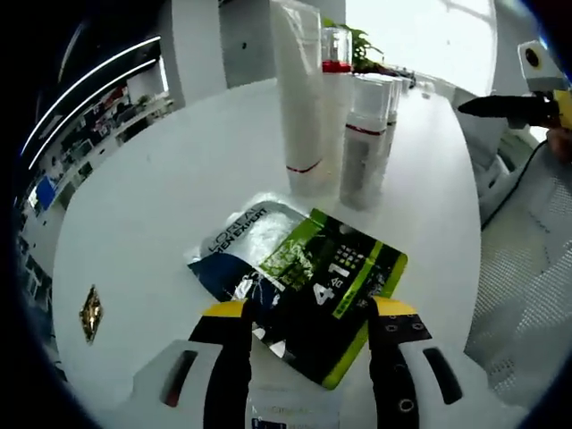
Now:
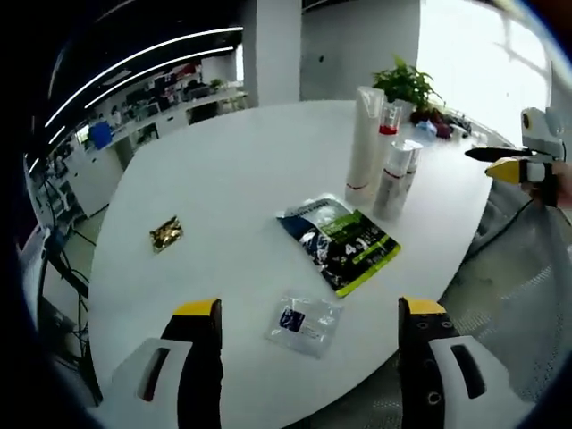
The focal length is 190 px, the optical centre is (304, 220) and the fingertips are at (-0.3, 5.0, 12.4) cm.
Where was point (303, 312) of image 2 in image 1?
[282, 421]
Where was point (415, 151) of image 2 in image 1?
[393, 86]
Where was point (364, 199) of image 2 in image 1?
[317, 184]
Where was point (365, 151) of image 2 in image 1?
[304, 108]
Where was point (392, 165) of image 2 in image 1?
[363, 115]
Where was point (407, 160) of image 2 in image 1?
[386, 102]
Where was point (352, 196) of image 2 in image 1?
[300, 183]
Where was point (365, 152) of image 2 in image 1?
[306, 109]
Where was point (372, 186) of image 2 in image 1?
[328, 161]
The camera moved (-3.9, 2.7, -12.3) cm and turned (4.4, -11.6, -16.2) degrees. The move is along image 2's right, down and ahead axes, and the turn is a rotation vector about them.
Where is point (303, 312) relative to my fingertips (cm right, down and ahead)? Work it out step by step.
Same point in image 1: (282, 421)
Lens distortion: too large to triangulate
Depth: about 18.4 cm
Right of the camera: about -0.1 cm
Down from the camera: about 9.9 cm
From the fingertips = (right, down, depth) - fingertips = (-0.1, 9.9, 18.4) - (-0.3, 5.0, 12.4) = (0.2, 4.9, 6.0) cm
Between the fingers? no
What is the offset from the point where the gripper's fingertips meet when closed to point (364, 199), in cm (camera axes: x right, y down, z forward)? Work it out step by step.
Same point in image 1: (317, 184)
Lens distortion: small
With the camera's turn undone = (317, 184) rotated by (-4.4, 11.6, 16.2) degrees = (364, 208)
Parallax in y = 208 - 199 = 9 px, too small to triangulate
Depth: about 30.4 cm
Right of the camera: about 9.9 cm
Down from the camera: about -3.4 cm
From the fingertips = (right, down, depth) - fingertips = (9.9, -3.4, 30.4) - (-0.3, 5.0, 12.4) = (10.2, -8.4, 18.0) cm
Between the fingers? no
